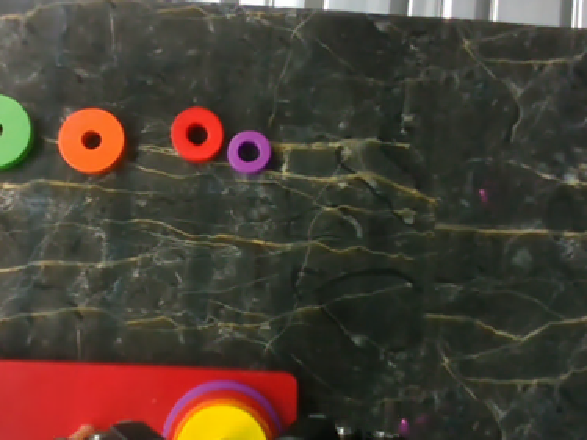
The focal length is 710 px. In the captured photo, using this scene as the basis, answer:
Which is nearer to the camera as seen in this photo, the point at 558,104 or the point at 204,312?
the point at 204,312

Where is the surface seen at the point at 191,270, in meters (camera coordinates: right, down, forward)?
(-0.046, 0.023, 0.319)

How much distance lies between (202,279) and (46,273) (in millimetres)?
72

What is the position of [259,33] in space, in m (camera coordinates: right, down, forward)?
(-0.016, -0.087, 0.333)

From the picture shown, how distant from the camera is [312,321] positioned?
32.0 cm

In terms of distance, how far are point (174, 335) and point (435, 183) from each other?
0.138 metres

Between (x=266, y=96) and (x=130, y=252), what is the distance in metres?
0.096

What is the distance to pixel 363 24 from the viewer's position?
0.337 meters

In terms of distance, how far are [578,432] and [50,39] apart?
298 millimetres

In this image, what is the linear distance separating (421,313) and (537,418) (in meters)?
0.067

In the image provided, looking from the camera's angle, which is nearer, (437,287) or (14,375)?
(14,375)

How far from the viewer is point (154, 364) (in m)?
0.313

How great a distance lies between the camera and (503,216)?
33.1 centimetres

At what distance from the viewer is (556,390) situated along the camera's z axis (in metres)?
0.324

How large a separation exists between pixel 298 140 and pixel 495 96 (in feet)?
0.305

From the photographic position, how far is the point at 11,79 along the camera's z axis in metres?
0.323

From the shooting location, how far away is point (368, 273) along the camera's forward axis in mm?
324

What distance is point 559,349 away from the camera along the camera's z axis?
326mm

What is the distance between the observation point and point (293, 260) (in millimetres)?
323

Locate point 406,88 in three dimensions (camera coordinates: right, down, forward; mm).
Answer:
(52, -61, 335)
